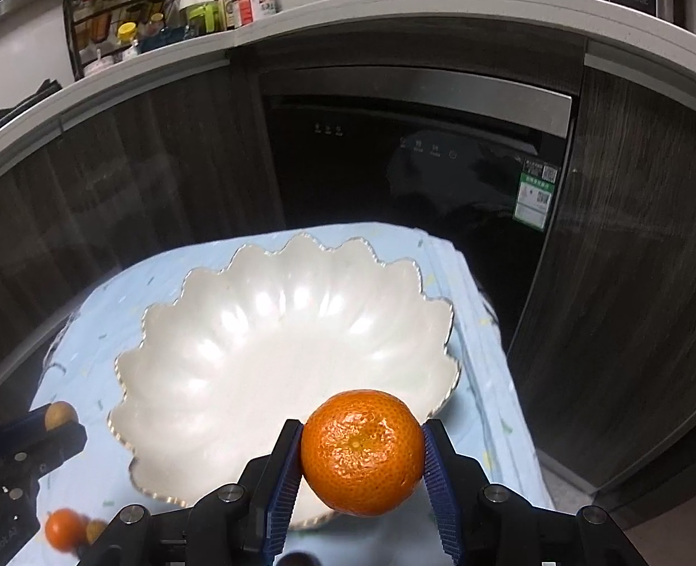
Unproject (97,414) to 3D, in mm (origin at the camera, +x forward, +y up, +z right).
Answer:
(274, -127, -274)

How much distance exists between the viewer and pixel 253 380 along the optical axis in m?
0.295

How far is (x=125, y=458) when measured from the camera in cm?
23.7

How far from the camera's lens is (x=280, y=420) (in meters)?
0.257

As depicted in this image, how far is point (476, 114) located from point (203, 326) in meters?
0.389

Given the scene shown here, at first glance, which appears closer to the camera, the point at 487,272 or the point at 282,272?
the point at 282,272

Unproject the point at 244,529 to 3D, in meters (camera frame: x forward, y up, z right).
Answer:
(0.058, -0.053, -0.024)

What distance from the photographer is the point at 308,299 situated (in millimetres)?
346

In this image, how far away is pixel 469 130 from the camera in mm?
375

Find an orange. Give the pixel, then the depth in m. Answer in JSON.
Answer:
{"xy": [362, 452], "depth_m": 0.086}

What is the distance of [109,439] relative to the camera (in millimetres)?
252

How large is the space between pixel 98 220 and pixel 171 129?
227 millimetres

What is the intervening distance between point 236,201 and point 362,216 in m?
0.329

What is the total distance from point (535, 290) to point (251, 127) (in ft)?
2.158

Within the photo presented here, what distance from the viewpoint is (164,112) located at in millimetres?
541

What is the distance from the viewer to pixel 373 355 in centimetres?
29.3

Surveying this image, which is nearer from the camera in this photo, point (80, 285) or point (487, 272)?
point (487, 272)

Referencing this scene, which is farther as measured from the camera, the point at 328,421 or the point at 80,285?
the point at 80,285
